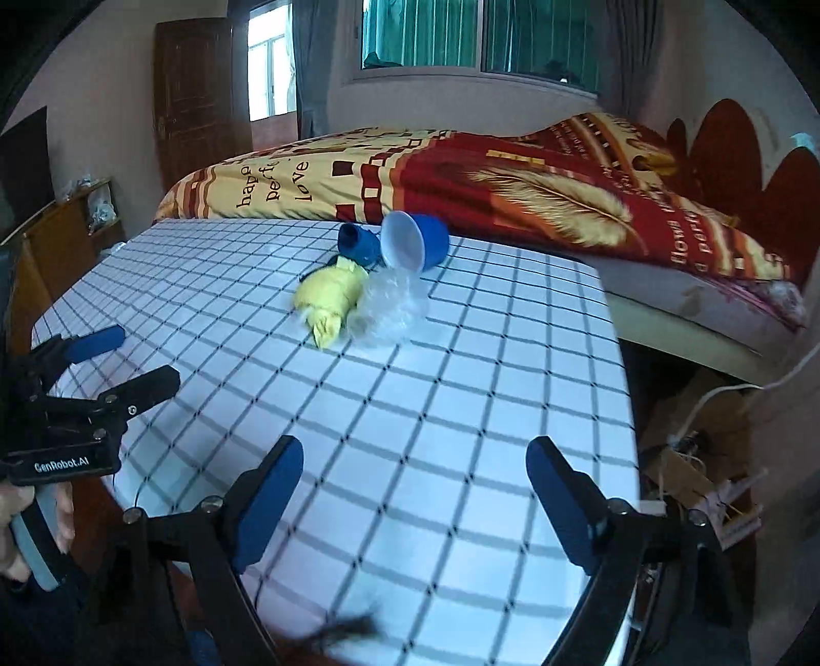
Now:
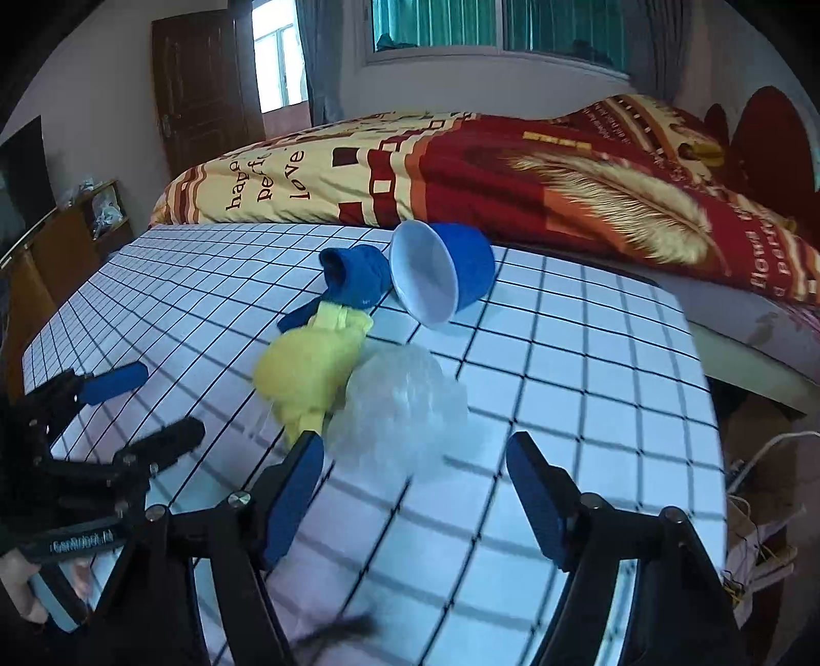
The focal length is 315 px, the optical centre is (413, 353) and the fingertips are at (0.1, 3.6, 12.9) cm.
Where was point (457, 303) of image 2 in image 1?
[423, 261]
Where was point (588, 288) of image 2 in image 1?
[521, 261]
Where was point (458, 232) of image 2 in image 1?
[428, 221]
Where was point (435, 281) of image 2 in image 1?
[409, 254]
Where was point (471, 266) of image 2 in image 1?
[435, 241]
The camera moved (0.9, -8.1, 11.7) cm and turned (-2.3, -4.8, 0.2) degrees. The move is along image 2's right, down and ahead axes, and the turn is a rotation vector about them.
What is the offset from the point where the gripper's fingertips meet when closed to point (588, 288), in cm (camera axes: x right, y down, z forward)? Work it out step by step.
In image 1: (521, 261)
Lens distortion: large, but it has little effect on this depth
With the camera's turn undone = (521, 261) rotated by (2.3, 4.8, -0.2) degrees = (553, 243)
Shift in y = 243 - 288 = -45 px
Pixels from centre = 243 - 353 = -110 px
Depth = (focal length · move down - pixels from centre · move ahead) / shift = (315 · (-8.1) - (-110) · 11.7) / (-45) = (-2551.5 - (-1287)) / (-45) = -1264.5 / (-45) = 28.1 cm
Right of the camera ≈ 17.9 cm
Down from the camera ≈ -6.6 cm
From the fingertips = (right, down, depth) - fingertips = (17.9, -6.6, 28.1) - (0.1, 3.6, 12.9) = (17.8, -10.2, 15.2) cm
Between the fingers? no
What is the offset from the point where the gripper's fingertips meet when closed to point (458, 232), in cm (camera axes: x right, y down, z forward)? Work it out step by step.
In image 1: (428, 221)
Lens distortion: too large to triangulate
Estimated depth ≈ 21.7 cm
Right of the camera ≈ 3.3 cm
Down from the camera ≈ -8.9 cm
From the fingertips = (right, down, depth) - fingertips = (3.3, -8.9, 21.7) - (0.1, 3.6, 12.9) = (3.2, -12.5, 8.8) cm
Between the fingers? no
